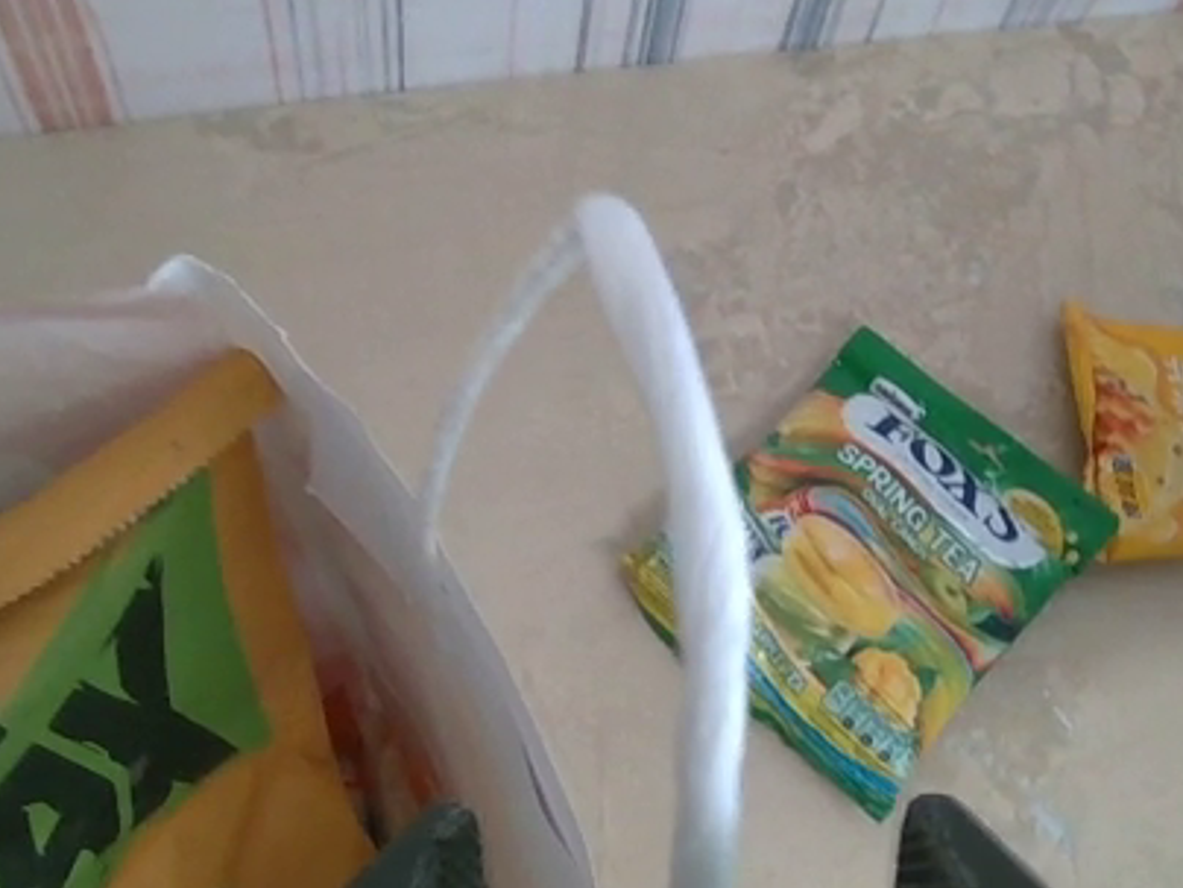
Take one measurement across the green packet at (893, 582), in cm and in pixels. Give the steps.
True span ~ 12.0 cm
Endpoints: (745, 461), (990, 661)
Span in pixels = sqrt((990 - 745)**2 + (661 - 461)**2) = 316 px
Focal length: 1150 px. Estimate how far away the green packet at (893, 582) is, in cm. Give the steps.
Distance = focal length * true span / span in pixels = 1150 * 12.0 / 316 = 43.7 cm
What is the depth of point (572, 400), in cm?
47.4
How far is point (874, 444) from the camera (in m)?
0.461
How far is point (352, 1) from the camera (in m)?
0.487
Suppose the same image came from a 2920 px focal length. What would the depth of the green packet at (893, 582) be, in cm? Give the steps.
Distance = focal length * true span / span in pixels = 2920 * 12.0 / 316 = 110.9 cm
